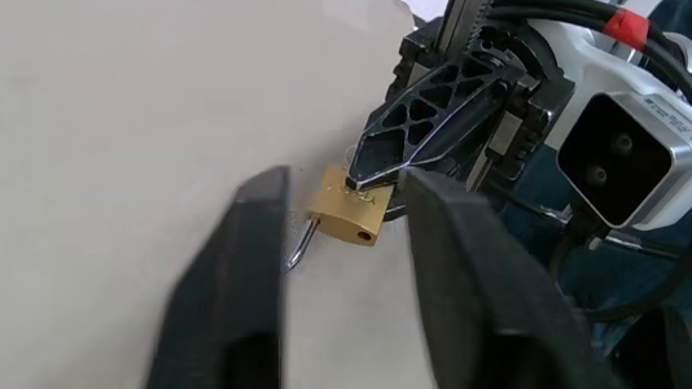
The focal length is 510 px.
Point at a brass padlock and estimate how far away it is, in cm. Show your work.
Position in the image: (347, 214)
Opposite edges: (316, 194), (382, 218)
Span in the image = sqrt((382 - 316)^2 + (218 - 194)^2) = 70 px
Actual span: about 2.1 cm
Depth = focal length * actual span / span in the image = 510 * 2.1 / 70 = 15.3 cm
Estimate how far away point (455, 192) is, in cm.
9.0
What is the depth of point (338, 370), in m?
0.246
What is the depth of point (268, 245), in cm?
7.6
